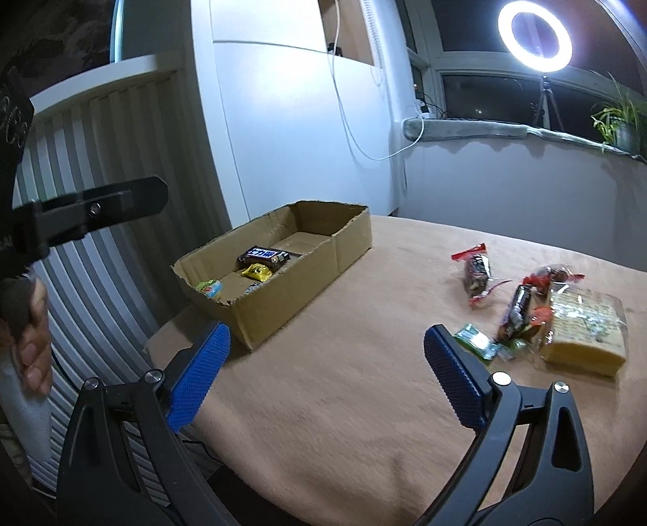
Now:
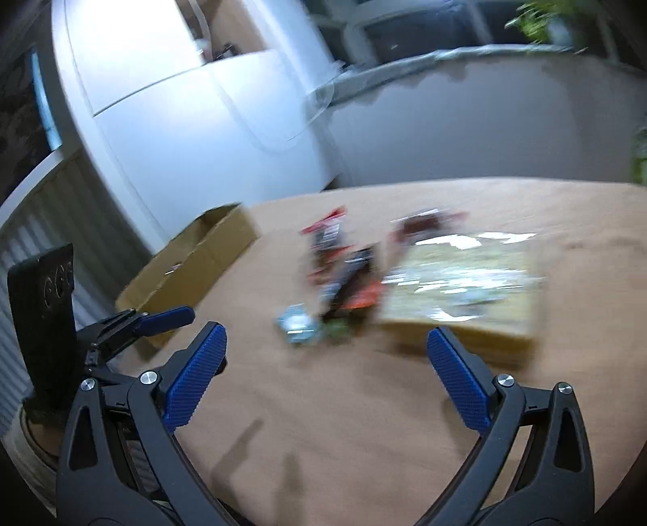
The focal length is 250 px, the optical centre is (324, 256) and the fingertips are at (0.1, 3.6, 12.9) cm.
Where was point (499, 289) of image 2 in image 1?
[609, 327]
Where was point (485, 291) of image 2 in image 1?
[603, 327]
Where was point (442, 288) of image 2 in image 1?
[584, 322]
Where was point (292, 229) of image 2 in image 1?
[414, 251]
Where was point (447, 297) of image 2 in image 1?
[586, 328]
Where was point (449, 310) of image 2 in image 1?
[587, 337]
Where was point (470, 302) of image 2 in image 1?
[597, 333]
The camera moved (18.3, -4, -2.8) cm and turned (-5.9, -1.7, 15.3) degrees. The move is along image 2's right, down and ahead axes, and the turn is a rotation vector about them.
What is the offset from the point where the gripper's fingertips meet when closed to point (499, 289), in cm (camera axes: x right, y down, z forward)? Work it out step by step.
Same point in image 1: (609, 327)
Lens distortion: too large to triangulate
Depth by eye: about 12.4 cm
Right of the camera: about 10.6 cm
Down from the camera: about 2.0 cm
Offset = (right, down, depth) - fingertips = (10.6, 2.0, 12.4) - (0.1, 3.6, 12.9) = (10.5, -1.6, -0.5) cm
If I closed now, would that point be between the fingertips? no
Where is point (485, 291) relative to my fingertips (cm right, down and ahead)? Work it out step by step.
Same point in image 1: (603, 327)
Lens distortion: too large to triangulate
Depth by eye: about 12.8 cm
Right of the camera: about 9.8 cm
Down from the camera: about 2.1 cm
Offset = (right, down, depth) - fingertips = (9.8, 2.1, 12.8) - (0.1, 3.6, 12.9) = (9.7, -1.5, -0.1) cm
If I closed now, would that point be between the fingertips? no
